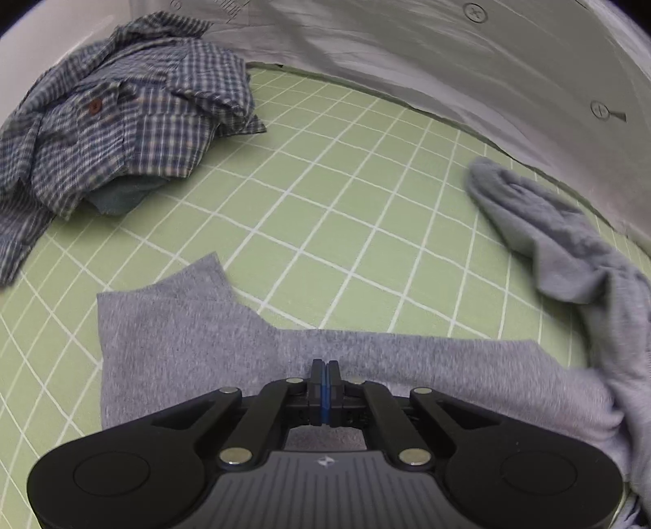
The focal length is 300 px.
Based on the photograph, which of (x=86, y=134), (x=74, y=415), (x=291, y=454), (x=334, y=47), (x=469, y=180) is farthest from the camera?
(x=334, y=47)

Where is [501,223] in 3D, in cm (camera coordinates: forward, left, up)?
(22.4, -15.1, 6.6)

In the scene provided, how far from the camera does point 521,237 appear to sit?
0.211 metres

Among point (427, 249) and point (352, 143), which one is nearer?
point (427, 249)

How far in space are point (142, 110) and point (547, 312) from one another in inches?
14.51

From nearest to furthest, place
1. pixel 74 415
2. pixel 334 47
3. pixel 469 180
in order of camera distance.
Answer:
1. pixel 74 415
2. pixel 469 180
3. pixel 334 47

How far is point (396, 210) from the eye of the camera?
23.3 centimetres

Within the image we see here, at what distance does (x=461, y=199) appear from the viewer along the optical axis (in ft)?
0.820

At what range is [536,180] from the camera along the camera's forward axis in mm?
291

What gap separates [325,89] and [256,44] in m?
0.178

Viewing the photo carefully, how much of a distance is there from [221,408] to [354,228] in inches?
6.72

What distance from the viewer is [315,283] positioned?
0.195 m

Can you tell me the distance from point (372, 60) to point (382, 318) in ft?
1.192

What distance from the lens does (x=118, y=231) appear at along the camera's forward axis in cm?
20.6

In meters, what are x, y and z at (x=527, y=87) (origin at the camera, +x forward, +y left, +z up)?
(0.243, -0.250, 0.262)

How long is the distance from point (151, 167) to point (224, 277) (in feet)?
0.367

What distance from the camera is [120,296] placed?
0.169m

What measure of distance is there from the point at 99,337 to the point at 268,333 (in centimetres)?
11.6

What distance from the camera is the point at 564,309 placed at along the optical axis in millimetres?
204

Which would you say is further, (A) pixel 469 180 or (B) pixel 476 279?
(A) pixel 469 180

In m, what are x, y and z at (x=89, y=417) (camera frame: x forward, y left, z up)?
(0.140, 0.148, -0.074)

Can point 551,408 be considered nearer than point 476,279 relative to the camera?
Yes

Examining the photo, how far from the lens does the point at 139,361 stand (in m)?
0.152
